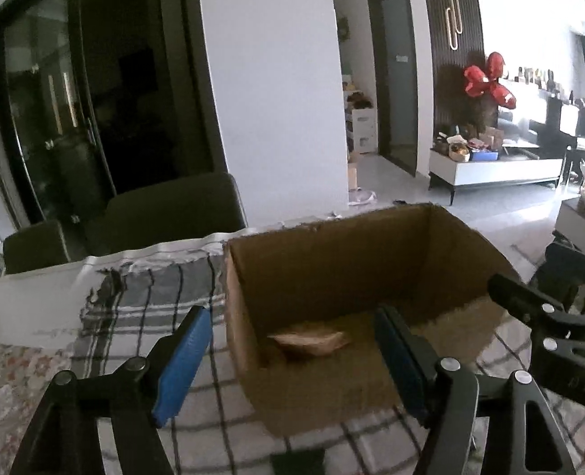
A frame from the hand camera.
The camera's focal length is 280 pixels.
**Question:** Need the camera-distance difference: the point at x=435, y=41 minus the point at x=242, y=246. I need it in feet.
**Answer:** 4.5 feet.

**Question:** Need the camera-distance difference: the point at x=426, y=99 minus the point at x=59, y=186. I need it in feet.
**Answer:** 2.6 feet.

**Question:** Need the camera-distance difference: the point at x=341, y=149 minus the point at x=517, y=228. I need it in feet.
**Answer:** -1.1 feet.

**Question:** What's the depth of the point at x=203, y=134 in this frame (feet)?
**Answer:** 4.1 feet.

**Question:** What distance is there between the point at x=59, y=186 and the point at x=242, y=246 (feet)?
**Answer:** 5.6 feet.

